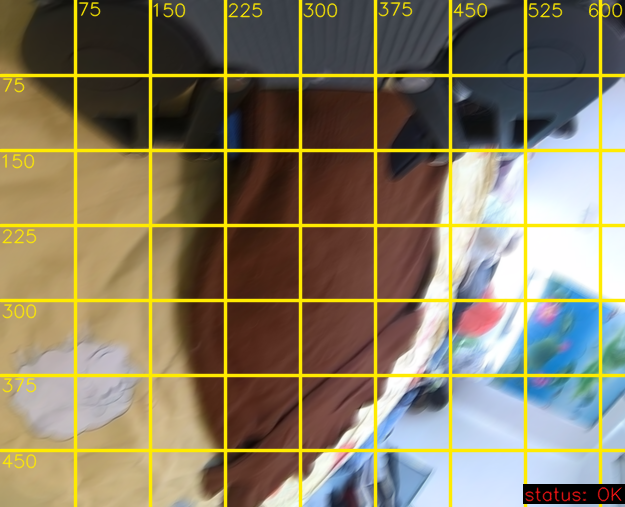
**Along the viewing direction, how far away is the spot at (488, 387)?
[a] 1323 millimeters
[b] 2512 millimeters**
[b] 2512 millimeters

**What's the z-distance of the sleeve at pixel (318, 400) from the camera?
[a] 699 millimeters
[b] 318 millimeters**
[b] 318 millimeters

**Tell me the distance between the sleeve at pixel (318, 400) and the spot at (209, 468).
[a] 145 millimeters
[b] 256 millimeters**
[a] 145 millimeters

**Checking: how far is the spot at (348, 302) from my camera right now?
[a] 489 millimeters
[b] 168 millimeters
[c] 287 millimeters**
[c] 287 millimeters

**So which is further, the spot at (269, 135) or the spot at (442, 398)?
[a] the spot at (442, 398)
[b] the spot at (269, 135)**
[a] the spot at (442, 398)

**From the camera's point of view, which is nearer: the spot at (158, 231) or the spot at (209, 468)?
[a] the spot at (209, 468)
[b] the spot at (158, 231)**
[b] the spot at (158, 231)

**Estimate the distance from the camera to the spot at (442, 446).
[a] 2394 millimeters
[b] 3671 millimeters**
[a] 2394 millimeters

